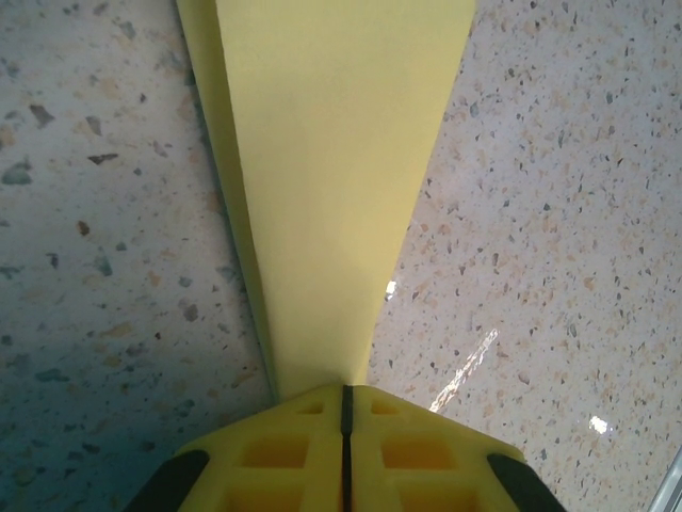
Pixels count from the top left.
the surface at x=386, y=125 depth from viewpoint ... 89 mm
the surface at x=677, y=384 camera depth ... 177 mm
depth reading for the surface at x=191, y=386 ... 79 mm
